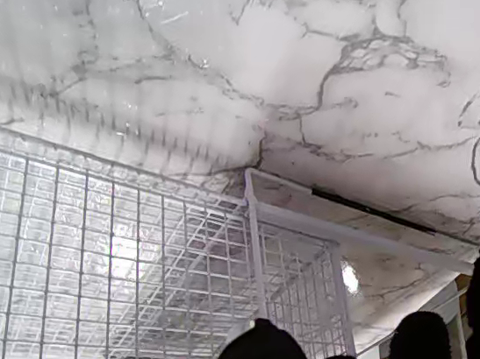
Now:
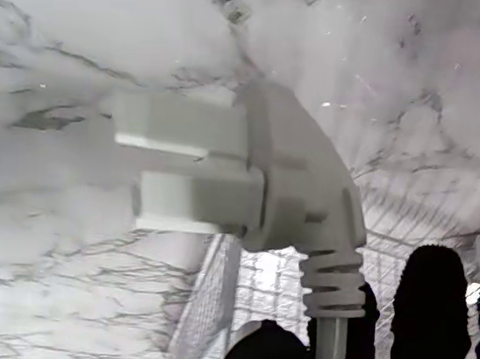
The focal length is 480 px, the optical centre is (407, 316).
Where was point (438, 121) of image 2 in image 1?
[140, 14]
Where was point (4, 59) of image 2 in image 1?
out of view
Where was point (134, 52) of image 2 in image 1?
out of view
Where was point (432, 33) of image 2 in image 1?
out of view
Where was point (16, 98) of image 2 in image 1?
out of view
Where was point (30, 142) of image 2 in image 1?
out of view
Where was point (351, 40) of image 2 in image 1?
out of view
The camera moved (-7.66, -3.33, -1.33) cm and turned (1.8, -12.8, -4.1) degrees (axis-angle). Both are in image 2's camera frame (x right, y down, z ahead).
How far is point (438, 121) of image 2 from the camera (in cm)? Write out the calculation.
In image 1: (140, 14)
Lens distortion: small
Corrected for the turn = (140, 14) rotated by (-1.8, 12.8, 4.1) degrees = (289, 46)
Shift in x = 289 - 438 = -149 px
Pixels from centre = 289 - 407 = -118 px
Depth = (focal length × move right - pixels from centre × move ahead) / shift = (480 × (-7.66) - (-118) × (-1.33)) / (-149) = (-3676.8 - 156.94) / (-149) = -3833.74 / (-149) = 25.7 cm
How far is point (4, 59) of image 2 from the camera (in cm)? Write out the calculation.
In image 1: out of view, so can't triangulate
Depth ≈ 20.6 cm
